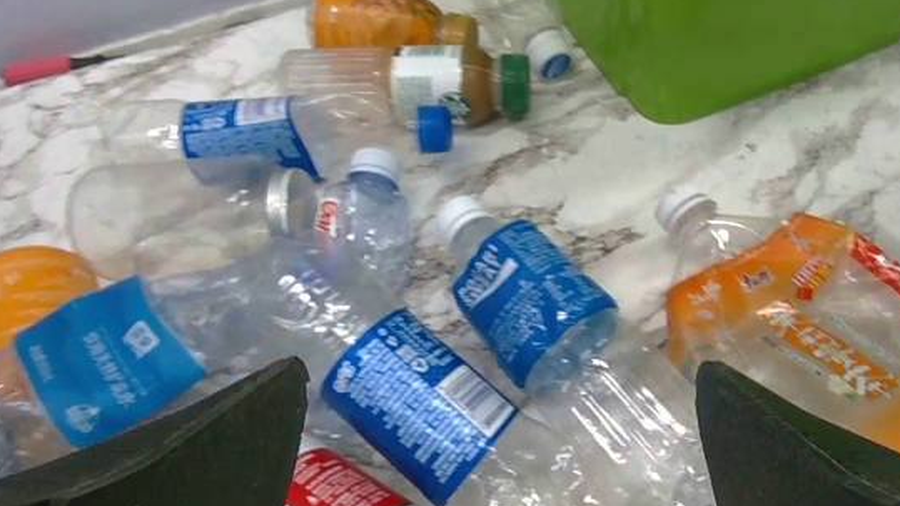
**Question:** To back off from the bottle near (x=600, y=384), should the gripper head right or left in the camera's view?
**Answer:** Left

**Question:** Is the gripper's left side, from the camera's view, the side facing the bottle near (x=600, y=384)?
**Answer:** No

